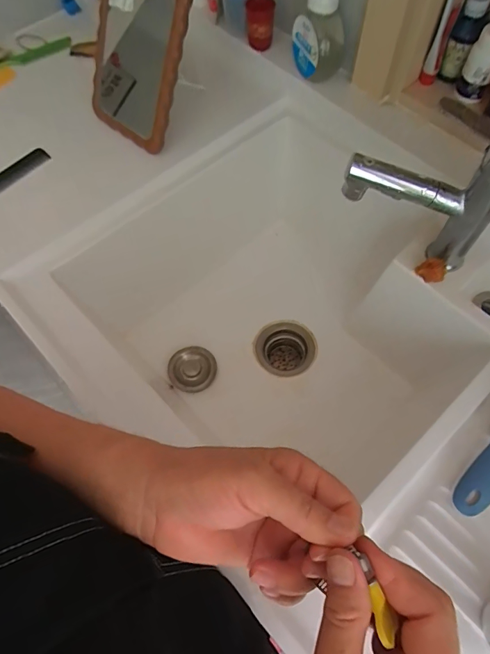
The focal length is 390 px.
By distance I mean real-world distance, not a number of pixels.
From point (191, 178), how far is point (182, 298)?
22.9 cm

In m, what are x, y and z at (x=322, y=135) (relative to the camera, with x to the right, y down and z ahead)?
(0.131, -0.315, 0.679)

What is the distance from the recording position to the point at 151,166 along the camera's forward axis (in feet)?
2.082

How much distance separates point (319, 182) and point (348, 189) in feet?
0.815

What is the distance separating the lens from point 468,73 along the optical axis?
0.566 m

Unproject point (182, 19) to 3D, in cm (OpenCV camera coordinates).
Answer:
(-7.8, -38.9, 54.3)

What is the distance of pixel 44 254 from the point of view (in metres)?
0.573

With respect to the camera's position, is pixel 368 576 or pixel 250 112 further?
pixel 250 112

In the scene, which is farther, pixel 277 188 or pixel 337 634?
pixel 277 188

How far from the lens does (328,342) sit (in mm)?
702

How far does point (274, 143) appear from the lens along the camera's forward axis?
68.1cm

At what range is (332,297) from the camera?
79.7 cm

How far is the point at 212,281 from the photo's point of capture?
79.8 centimetres

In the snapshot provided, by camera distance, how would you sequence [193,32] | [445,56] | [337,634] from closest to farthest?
[337,634]
[445,56]
[193,32]

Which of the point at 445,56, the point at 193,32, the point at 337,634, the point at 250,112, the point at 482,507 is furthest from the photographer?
the point at 193,32

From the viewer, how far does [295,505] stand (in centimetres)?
18.9

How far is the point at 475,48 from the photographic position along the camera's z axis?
55.7 cm

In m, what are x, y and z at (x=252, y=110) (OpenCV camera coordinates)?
(0.014, -0.359, 0.692)

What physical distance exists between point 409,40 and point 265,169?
26.2 centimetres

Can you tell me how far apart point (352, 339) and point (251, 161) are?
342 mm

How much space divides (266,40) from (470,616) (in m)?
0.854

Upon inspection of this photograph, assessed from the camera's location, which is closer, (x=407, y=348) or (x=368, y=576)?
(x=368, y=576)

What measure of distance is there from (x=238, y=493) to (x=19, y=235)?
1.810ft
